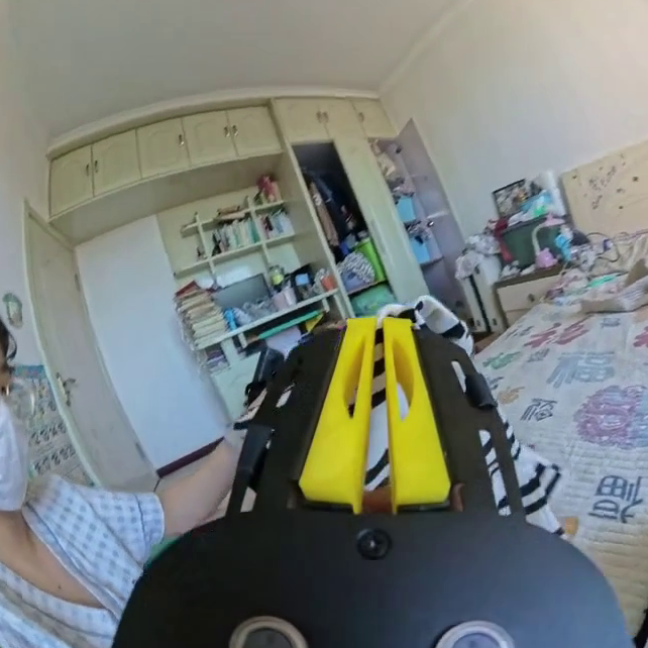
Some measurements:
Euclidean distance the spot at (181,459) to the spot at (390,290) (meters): 2.30
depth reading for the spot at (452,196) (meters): 2.19
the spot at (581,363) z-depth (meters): 0.40
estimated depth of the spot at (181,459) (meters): 2.17
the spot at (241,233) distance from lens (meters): 2.33
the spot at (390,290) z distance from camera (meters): 2.28
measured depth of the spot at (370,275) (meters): 2.25
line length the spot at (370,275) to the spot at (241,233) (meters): 1.15
